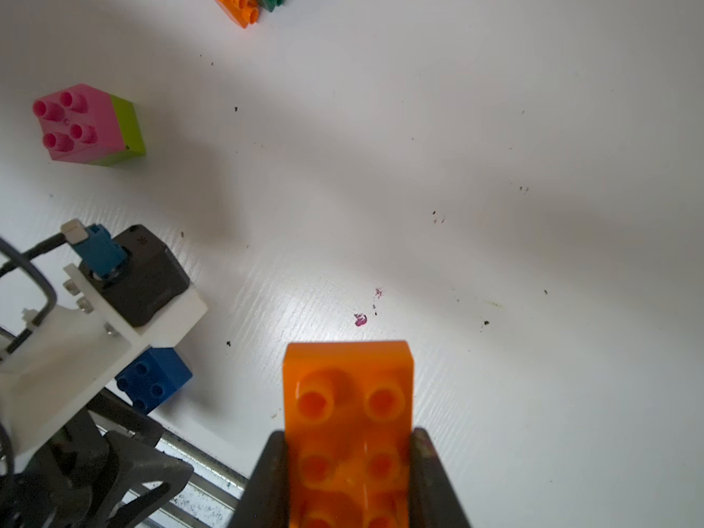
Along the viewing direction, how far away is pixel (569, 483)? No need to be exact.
25 centimeters.
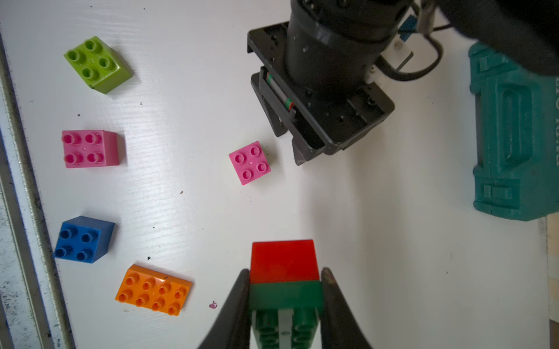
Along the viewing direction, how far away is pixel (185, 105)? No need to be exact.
21 centimeters.
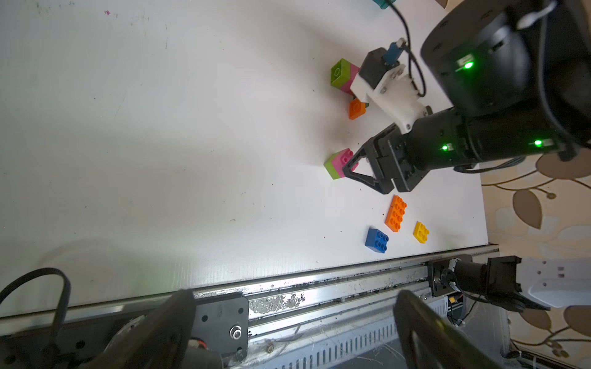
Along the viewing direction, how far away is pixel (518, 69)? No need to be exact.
14 centimeters.
